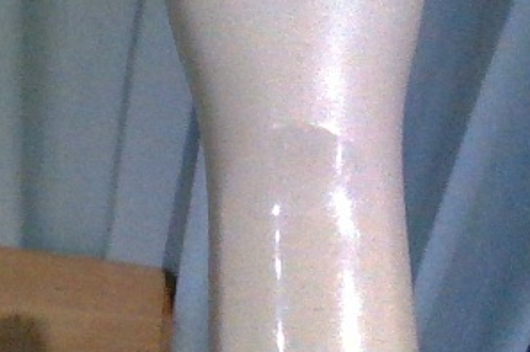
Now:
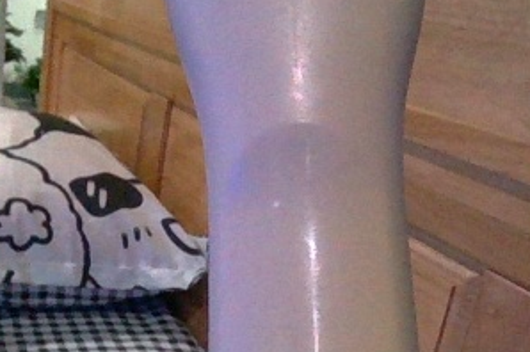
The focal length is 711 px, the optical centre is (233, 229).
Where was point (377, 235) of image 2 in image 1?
moved
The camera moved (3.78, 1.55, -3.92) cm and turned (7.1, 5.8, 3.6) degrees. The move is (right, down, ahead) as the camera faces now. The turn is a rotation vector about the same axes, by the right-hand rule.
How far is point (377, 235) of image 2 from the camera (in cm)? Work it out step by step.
Match in image 1: it moved, so can't triangulate
Depth ≈ 7.7 cm
